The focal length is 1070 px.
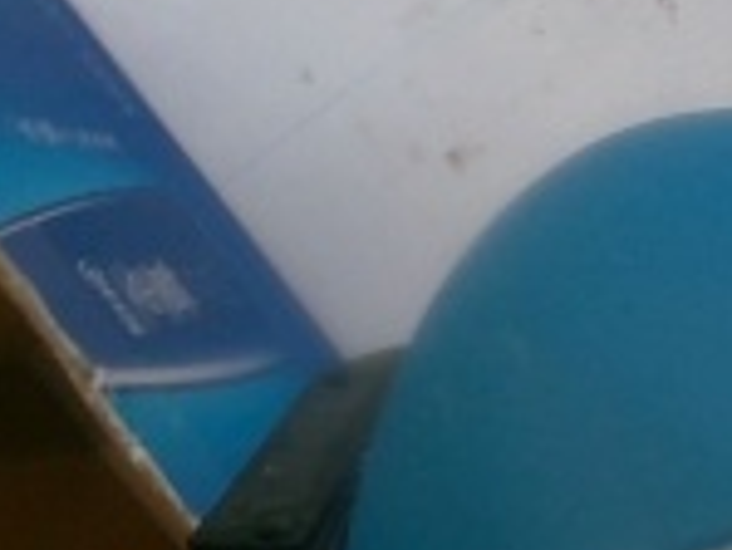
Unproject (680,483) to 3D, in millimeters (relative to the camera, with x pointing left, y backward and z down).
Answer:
(-20, -65, 13)

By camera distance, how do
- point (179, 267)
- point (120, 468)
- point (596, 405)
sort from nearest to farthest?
point (596, 405) < point (179, 267) < point (120, 468)

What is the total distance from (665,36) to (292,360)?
167 mm

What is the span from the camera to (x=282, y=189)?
0.40 meters

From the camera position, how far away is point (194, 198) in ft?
1.24

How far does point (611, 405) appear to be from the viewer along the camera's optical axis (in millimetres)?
70

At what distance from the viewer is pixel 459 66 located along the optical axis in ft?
1.24

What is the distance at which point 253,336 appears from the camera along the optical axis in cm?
33.9

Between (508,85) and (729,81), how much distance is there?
0.253 feet

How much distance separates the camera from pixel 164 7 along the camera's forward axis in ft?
1.32

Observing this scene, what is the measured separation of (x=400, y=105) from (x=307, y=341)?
0.290 feet

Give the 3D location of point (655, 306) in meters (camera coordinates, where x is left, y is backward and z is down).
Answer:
(-0.020, -0.073, 0.002)

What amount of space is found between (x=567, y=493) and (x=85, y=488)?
0.35 m

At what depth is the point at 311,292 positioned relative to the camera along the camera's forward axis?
39.7 cm

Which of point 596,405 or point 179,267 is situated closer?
point 596,405

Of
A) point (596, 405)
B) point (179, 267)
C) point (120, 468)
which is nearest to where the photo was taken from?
point (596, 405)

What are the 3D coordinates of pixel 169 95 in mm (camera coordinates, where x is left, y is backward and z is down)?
(65, -403, -62)

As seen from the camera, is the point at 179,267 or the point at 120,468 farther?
the point at 120,468

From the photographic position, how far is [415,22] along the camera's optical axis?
38.2cm

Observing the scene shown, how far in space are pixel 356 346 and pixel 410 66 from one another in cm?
10.1

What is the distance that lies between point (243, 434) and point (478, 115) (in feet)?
0.50

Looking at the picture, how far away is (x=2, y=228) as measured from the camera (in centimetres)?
25.1
